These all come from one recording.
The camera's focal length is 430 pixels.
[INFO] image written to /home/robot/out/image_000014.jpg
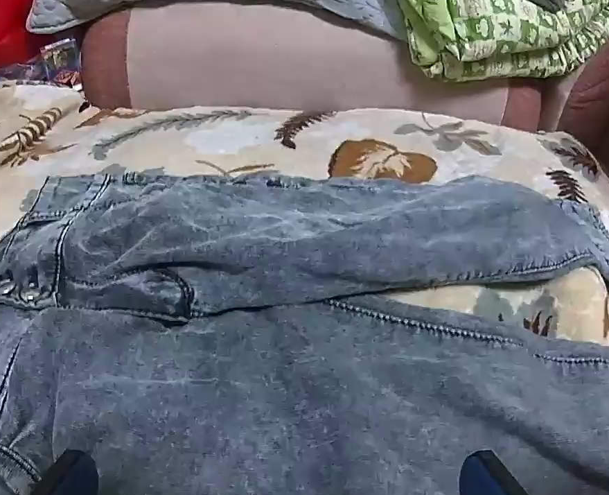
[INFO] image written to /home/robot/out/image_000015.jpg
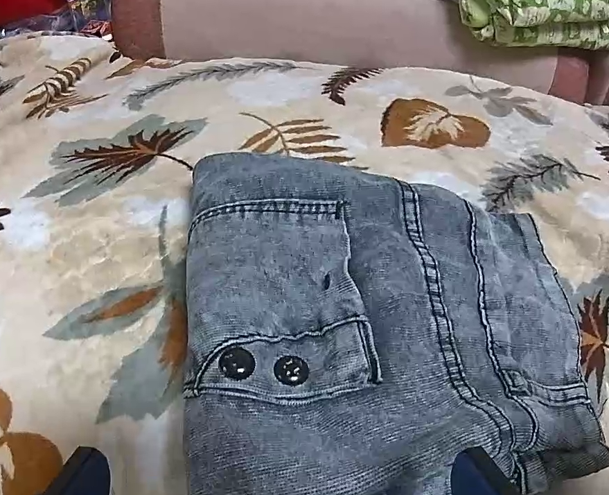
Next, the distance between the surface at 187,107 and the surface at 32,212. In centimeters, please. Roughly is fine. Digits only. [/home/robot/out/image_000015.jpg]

20

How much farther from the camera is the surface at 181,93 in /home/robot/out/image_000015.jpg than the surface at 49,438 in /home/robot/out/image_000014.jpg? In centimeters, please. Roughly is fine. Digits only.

29

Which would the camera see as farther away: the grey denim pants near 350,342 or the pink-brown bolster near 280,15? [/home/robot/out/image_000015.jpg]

pink-brown bolster

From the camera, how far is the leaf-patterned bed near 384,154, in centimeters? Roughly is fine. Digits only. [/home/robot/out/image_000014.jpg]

51

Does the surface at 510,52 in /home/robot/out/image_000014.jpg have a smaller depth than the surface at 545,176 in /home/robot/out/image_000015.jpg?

no

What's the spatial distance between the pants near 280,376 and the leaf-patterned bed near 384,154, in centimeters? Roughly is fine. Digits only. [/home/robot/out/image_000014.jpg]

35

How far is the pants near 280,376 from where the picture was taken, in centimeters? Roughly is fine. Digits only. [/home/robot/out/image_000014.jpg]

23

